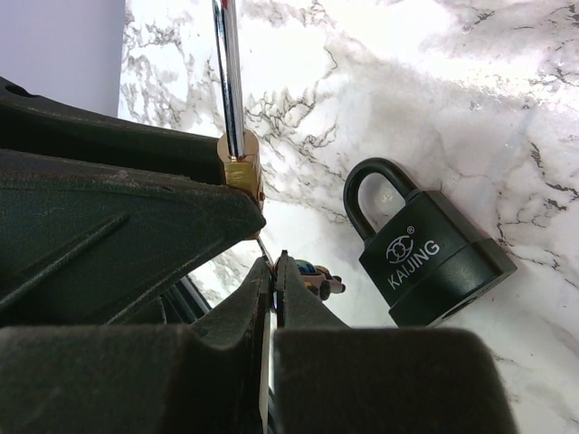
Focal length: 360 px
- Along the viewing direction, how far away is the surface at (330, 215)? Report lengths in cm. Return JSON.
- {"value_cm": 23}
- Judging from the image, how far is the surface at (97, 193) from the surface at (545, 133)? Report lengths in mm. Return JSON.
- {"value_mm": 161}
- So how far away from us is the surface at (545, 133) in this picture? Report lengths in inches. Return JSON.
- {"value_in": 5}
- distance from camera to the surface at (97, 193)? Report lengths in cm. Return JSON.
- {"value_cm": 10}
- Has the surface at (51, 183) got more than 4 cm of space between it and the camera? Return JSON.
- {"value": true}
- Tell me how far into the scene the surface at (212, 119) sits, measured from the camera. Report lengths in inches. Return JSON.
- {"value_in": 13}
